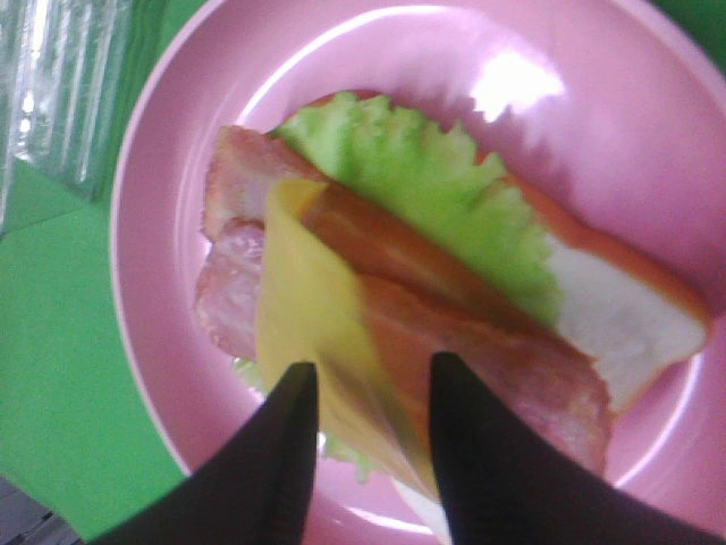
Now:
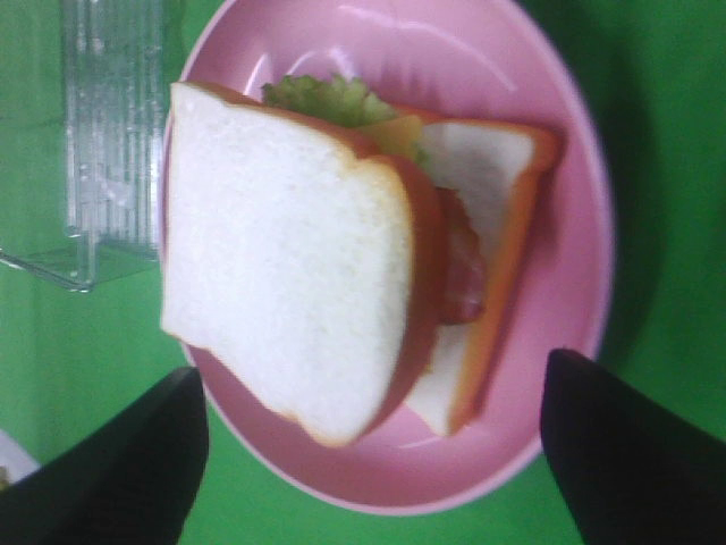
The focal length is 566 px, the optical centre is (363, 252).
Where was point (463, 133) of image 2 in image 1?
[617, 283]
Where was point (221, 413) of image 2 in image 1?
[175, 450]
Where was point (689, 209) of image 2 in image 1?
out of view
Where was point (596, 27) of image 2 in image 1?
out of view
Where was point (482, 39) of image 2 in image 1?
[692, 178]
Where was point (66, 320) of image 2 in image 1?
out of view
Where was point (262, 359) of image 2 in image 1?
hidden
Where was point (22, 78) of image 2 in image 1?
out of view
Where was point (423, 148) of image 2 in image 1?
[556, 279]
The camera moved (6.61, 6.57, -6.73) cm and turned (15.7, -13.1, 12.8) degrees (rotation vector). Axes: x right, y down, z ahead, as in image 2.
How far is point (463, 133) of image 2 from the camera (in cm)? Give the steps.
Match in image 1: (617, 283)
Lens distortion: small
With the camera's turn undone = (617, 283) rotated by (-15.7, 13.1, -12.8) degrees = (830, 375)
Shift in x = 830 − 463 = 367 px
Pixels from centre = 830 − 363 = 467 px
Depth = (focal length × move right − pixels from centre × move ahead) ÷ shift = (566 × 6.61 − 467 × (-6.73)) ÷ 367 = (3741.26 − (-3142.91)) ÷ 367 = 6884.17 ÷ 367 = 18.8 cm
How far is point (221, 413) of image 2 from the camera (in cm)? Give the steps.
Match in image 1: (175, 450)
Lens distortion: small
With the camera's turn undone = (175, 450) rotated by (-15.7, 13.1, -12.8) degrees = (364, 662)
Shift in y = 662 − 413 = 249 px
Pixels from centre = 662 − 252 = 410 px
Depth = (focal length × move down − pixels from centre × move ahead) ÷ shift = (566 × 6.57 − 410 × (-6.73)) ÷ 249 = (3718.62 − (-2759.3)) ÷ 249 = 6477.92 ÷ 249 = 26.0 cm
